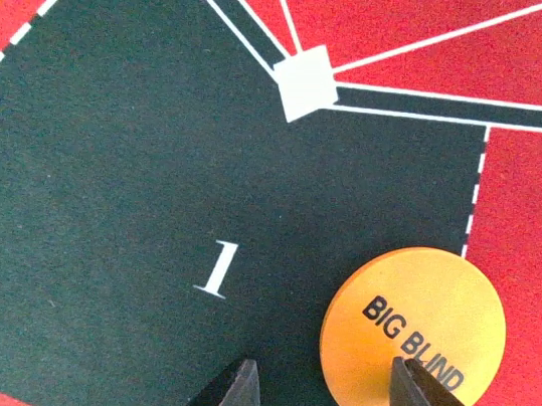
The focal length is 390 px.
Prompt: To tow the triangle at (531, 59) toward the nearer side edge of the picture, do you pull it left?
Response: No

Prompt: If I nudge the triangle at (531, 59) away from the orange disc at (421, 303), which way does it travel in the photo, left or right?
Response: Right

Prompt: If an object at the centre and the orange disc at (421, 303) were listed from left to right, would the orange disc at (421, 303) be listed after or before the centre object?
Response: After

Prompt: In image coordinates where y increases downward, which object has the smaller y value: the orange disc at (421, 303) or the triangle at (531, 59)?
Response: The triangle

